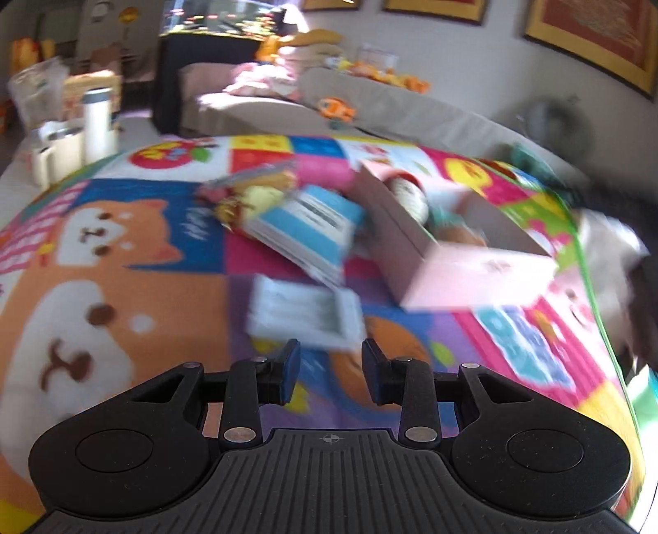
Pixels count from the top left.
<question>The snack packet at (251, 193) or the pink open box at (461, 255): which one is farther away from the camera?</question>
<answer>Between the snack packet at (251, 193) and the pink open box at (461, 255), the one lying at greater depth is the snack packet.</answer>
<question>Find the distance between pixel (327, 19) and pixel (135, 77). Use cm.</question>
<answer>The real-world distance between pixel (327, 19) and pixel (135, 77) is approximately 273.9 cm.</answer>
<question>Where along the depth axis is pixel (327, 19), counting from the camera (cm)?</question>
<answer>Pixel (327, 19) sits 167.4 cm from the camera.</answer>
<question>What's the depth of the white flat pack at (304, 312) in this frame (cm)?</question>
<answer>Along the camera's viewing axis, the white flat pack at (304, 312) is 21.0 cm out.</answer>
<question>Distance of the colourful play mat at (123, 255) from the lens (cm)?</question>
<answer>The z-distance from the camera to the colourful play mat at (123, 255) is 21.7 cm.</answer>
